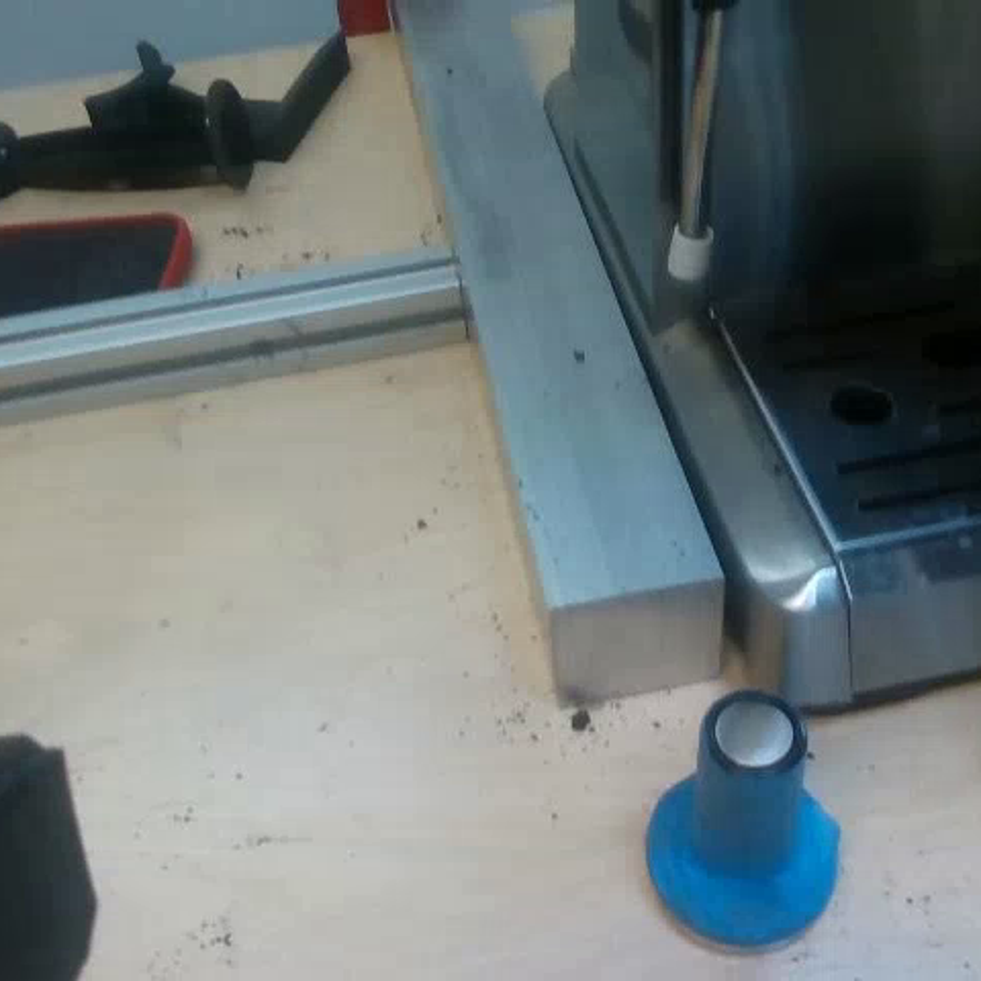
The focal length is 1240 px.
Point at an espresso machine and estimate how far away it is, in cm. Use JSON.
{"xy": [875, 215], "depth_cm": 40.5}
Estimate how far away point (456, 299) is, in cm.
49.1
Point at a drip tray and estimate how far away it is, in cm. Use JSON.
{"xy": [935, 403], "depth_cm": 37.6}
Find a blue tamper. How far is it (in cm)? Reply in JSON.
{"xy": [740, 838], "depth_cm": 30.6}
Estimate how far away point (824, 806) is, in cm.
35.1
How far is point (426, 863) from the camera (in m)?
0.348
